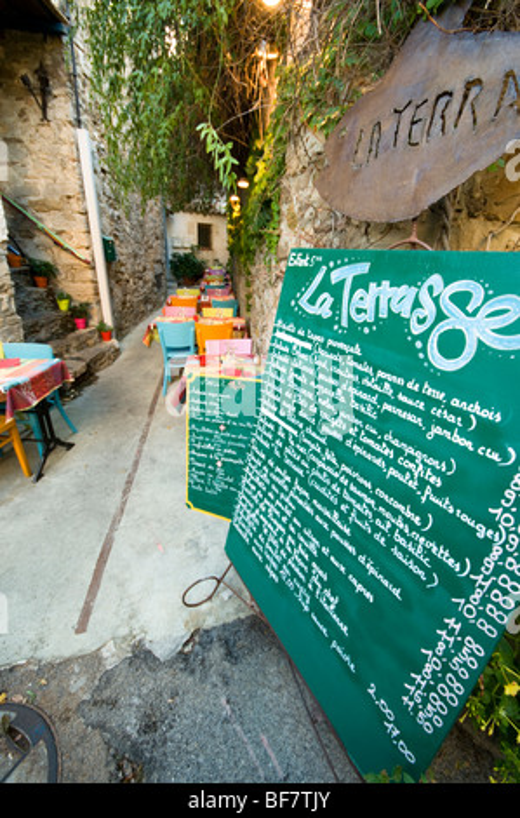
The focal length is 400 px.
- What is the direct line distance between the turquoise chair at (176, 347) and the drainpipe at (94, 221), in feet? Tell me briefly.
- They're about 7 feet apart.
- Would you say the turquoise chair at (176, 347) is wider than 0.8 feet?
- Yes.
- In the real world which is larger: the turquoise chair at (176, 347) or the drainpipe? Tell me briefly.
- The drainpipe is physically larger.
- What's the z-distance of the turquoise chair at (176, 347) from the camera, in feet? Tell me briefly.
- 13 feet.
